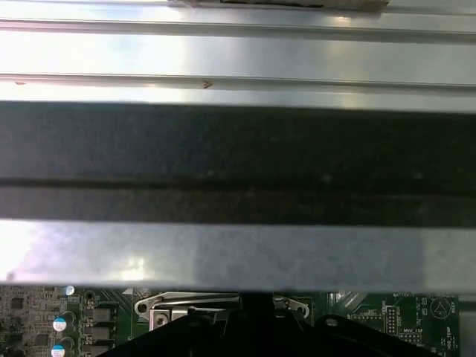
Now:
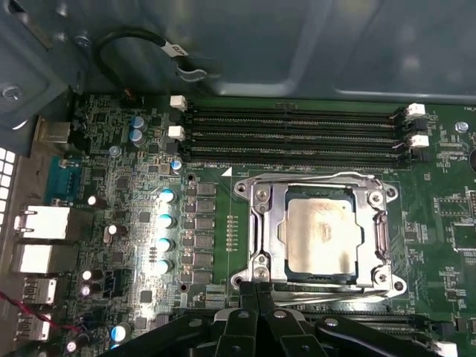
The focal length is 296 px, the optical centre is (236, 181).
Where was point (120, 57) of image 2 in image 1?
out of view
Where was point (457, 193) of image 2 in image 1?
[373, 309]
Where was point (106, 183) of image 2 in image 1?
[1, 304]
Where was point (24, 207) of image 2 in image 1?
out of view
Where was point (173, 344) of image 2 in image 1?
on the gripper
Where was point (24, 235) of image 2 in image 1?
out of view
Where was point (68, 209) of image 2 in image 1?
out of view
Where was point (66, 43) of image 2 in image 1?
out of view
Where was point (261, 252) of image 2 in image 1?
out of view
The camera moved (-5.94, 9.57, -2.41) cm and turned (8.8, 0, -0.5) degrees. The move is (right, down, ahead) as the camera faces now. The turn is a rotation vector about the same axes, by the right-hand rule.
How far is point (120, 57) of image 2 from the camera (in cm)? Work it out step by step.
Same point in image 1: out of view, so can't triangulate
Estimated depth ≈ 16.2 cm
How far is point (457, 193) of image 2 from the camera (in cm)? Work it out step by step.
Same point in image 1: (373, 309)
Lens distortion: small
Without the rotation = (373, 309) rotated by (-8.8, 0, 0.5) degrees = (383, 369)
Disparity in y = 369 - 193 = 176 px
Pixels from centre = 369 - 181 = 188 px
Depth = (focal length · move down - pixels from centre · move ahead) / disparity = (296 · 9.57 - 188 · (-2.41)) / 176 = (2832.72 - (-453.08)) / 176 = 3285.8 / 176 = 18.7 cm
